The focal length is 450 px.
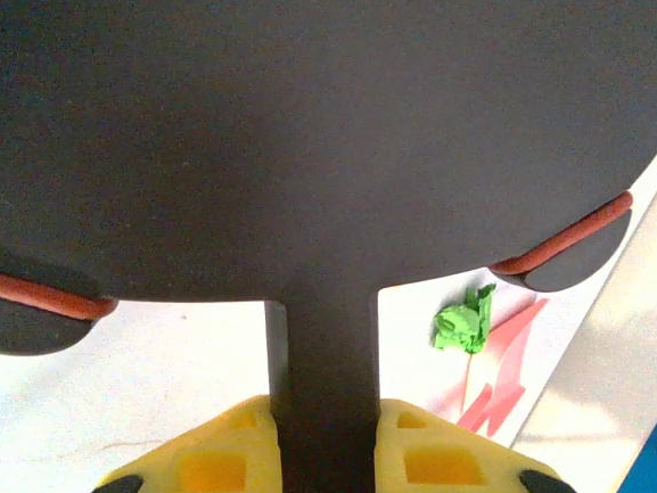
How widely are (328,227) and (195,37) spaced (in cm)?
3.1

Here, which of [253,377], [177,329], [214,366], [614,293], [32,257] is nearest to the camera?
[32,257]

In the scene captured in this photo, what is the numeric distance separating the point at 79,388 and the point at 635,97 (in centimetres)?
23.7

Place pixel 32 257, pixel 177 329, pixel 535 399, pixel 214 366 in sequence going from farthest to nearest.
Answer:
pixel 535 399, pixel 214 366, pixel 177 329, pixel 32 257

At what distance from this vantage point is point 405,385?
0.401 meters

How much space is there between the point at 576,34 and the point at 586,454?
2.466 ft

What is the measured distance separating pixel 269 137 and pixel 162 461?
0.170 ft

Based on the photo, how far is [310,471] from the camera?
0.077 m

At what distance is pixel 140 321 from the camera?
219 mm

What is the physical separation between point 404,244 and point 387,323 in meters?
0.288

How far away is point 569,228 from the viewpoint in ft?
0.264

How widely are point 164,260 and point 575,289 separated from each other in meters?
0.639

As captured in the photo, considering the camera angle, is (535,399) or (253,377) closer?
(253,377)

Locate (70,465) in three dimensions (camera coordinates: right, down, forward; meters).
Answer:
(-0.132, 0.111, 0.221)

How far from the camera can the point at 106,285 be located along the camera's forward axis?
6.3 centimetres

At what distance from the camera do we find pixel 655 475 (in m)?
0.597

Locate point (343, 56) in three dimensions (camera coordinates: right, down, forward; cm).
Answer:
(0.2, -2.6, 6.1)

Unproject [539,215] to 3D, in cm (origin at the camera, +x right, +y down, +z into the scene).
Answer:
(3.5, -0.5, 7.6)

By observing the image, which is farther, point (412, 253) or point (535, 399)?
point (535, 399)

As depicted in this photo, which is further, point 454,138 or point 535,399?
point 535,399

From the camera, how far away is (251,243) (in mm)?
65

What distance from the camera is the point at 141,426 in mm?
240

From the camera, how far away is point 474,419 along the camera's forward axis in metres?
0.453
